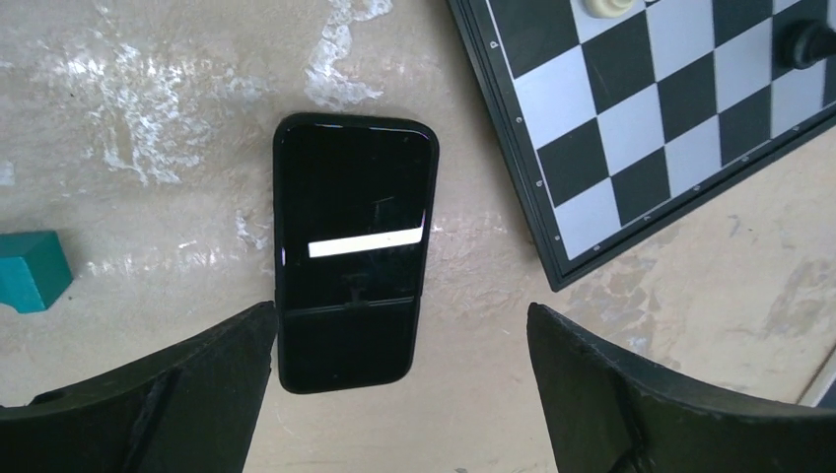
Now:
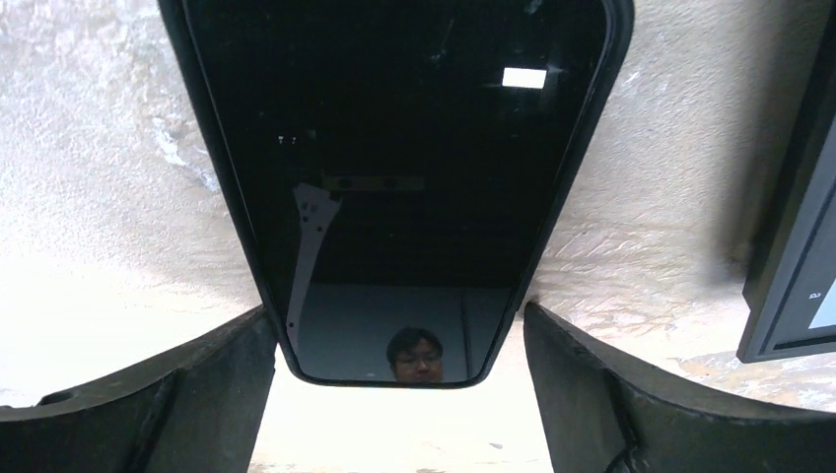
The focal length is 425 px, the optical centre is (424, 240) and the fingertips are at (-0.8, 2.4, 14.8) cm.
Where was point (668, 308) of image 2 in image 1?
[516, 284]
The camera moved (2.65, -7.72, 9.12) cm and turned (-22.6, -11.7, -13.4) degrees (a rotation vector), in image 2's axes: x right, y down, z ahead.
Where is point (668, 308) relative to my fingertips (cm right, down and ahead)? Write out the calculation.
In image 1: (516, 284)
Lens distortion: small
With the camera's turn undone = (516, 284) rotated by (22.6, 11.7, 13.4) degrees = (623, 145)
Disparity in y = 145 − 308 = -163 px
Pixels from centre = 145 − 240 = -95 px
Depth = (focal length × move down − pixels from centre × move ahead) / disparity = (425 × (-7.72) − (-95) × 9.12) / (-163) = (-3281 − (-866.4)) / (-163) = -2414.6 / (-163) = 14.8 cm
Right of the camera = (x − centre x) × depth / focal length = (668 − 424) × 14.8 / 425 = 8.5 cm
Down from the camera = (y − centre y) × depth / focal length = (308 − 240) × 14.8 / 425 = 2.4 cm
Offset = (right, down, depth) − fingertips = (8.5, 2.4, 14.8) − (-0.8, 2.4, 14.8) = (9.3, 0.0, 0.0) cm
Between the fingers? no
